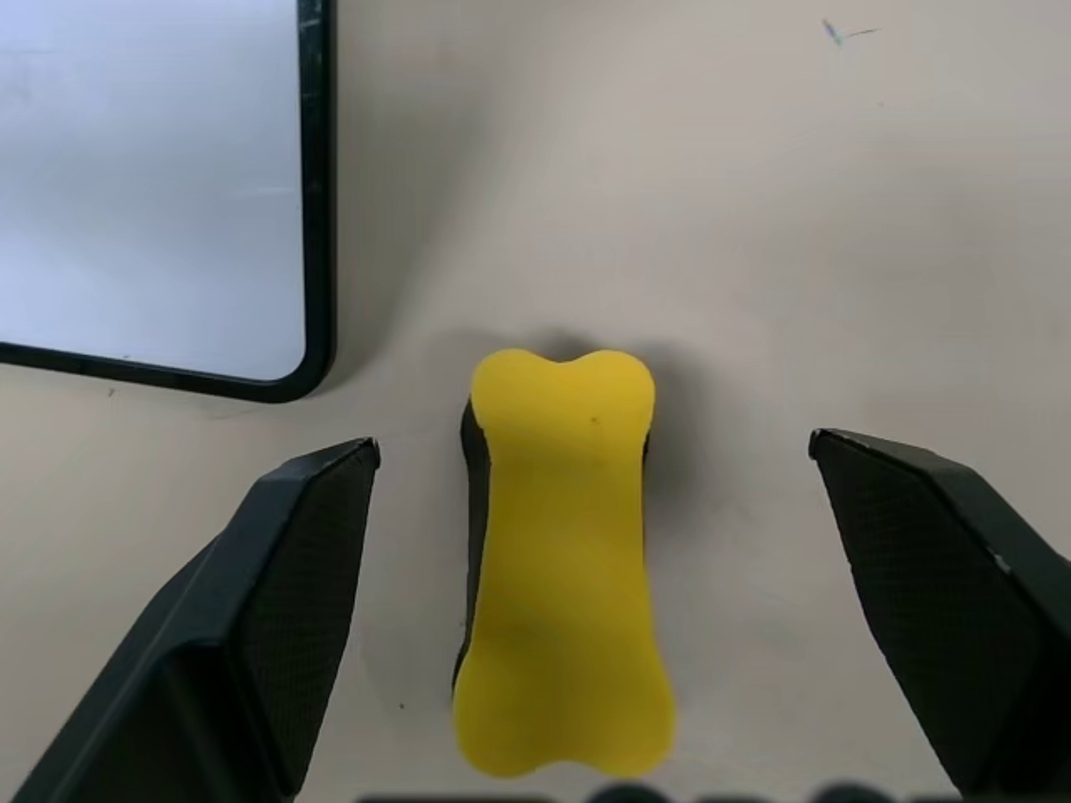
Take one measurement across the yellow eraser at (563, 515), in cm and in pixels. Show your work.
True size ≈ 6.6 cm
Opposite edges: (563, 362), (563, 762)
Size in the image = 762 - 362 = 400 px
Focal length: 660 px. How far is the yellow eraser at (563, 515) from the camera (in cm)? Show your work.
Distance from the camera = focal length × true size / size in the image = 660 × 6.6 / 400 = 10.9 cm
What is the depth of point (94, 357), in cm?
13.2
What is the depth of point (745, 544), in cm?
13.0
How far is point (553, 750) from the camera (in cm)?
10.6
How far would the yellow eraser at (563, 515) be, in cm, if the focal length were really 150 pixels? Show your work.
Distance from the camera = focal length × true size / size in the image = 150 × 6.6 / 400 = 2.5 cm
